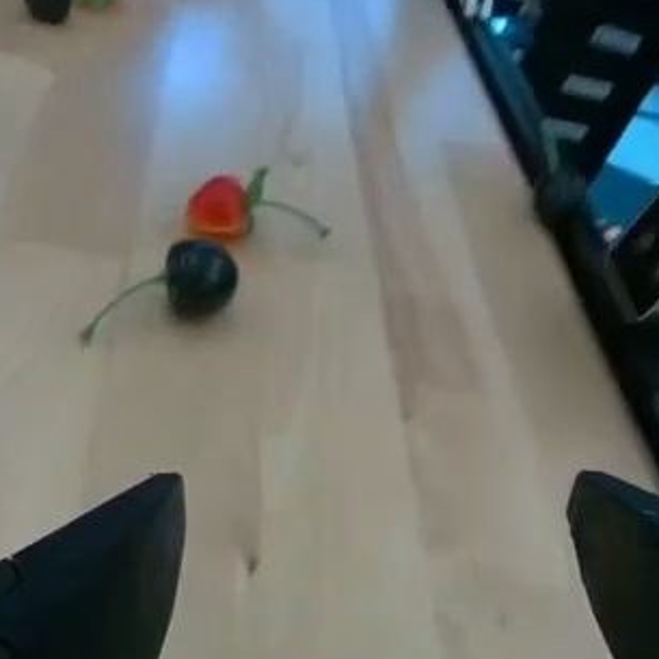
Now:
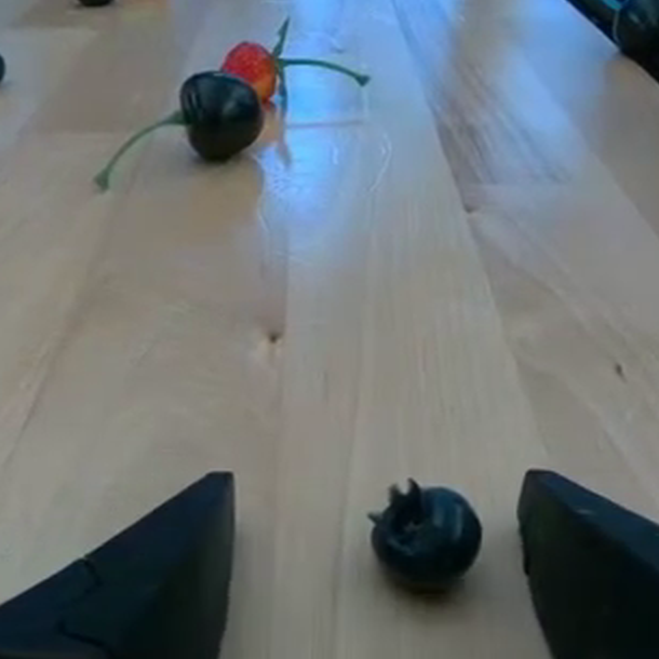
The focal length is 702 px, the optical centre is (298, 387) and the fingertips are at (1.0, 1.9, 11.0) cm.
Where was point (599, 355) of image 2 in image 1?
[491, 603]
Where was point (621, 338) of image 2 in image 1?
[508, 587]
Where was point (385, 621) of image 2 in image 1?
out of view
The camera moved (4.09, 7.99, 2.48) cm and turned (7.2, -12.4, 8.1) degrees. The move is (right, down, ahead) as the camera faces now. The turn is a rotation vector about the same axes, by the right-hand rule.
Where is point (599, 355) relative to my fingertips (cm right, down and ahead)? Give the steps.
Same point in image 1: (491, 603)
Lens distortion: small
Without the rotation = (491, 603) rotated by (-7.2, 12.4, -8.1) degrees = (723, 685)
Parallax in y = 685 − 355 = 330 px
Pixels from centre = 685 − 387 = 298 px
Depth = (focal length × move down − pixels from centre × move ahead) ÷ parallax = (702 × 7.99 − 298 × 2.48) ÷ 330 = (5608.98 − 739.04) ÷ 330 = 4869.94 ÷ 330 = 14.8 cm
Right of the camera = (x − centre x) × depth ÷ focal length = (599 − 298) × 14.8 ÷ 702 = 6.3 cm
Down from the camera = (y − centre y) × depth ÷ focal length = (355 − 387) × 14.8 ÷ 702 = -0.7 cm
Offset = (right, down, depth) − fingertips = (6.3, -0.7, 14.8) − (1.0, 1.9, 11.0) = (5.3, -2.6, 3.8) cm
Between the fingers? no
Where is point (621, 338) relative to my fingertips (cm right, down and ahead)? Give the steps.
Same point in image 1: (508, 587)
Lens distortion: small
Without the rotation = (508, 587) rotated by (-7.2, 12.4, -8.1) degrees = (741, 664)
Parallax in y = 664 − 338 = 326 px
Pixels from centre = 664 − 387 = 277 px
Depth = (focal length × move down − pixels from centre × move ahead) ÷ parallax = (702 × 7.99 − 277 × 2.48) ÷ 326 = (5608.98 − 686.96) ÷ 326 = 4922.02 ÷ 326 = 15.1 cm
Right of the camera = (x − centre x) × depth ÷ focal length = (621 − 298) × 15.1 ÷ 702 = 6.9 cm
Down from the camera = (y − centre y) × depth ÷ focal length = (338 − 387) × 15.1 ÷ 702 = -1.1 cm
Offset = (right, down, depth) − fingertips = (6.9, -1.1, 15.1) − (1.0, 1.9, 11.0) = (5.9, -3.0, 4.1) cm
Between the fingers? no
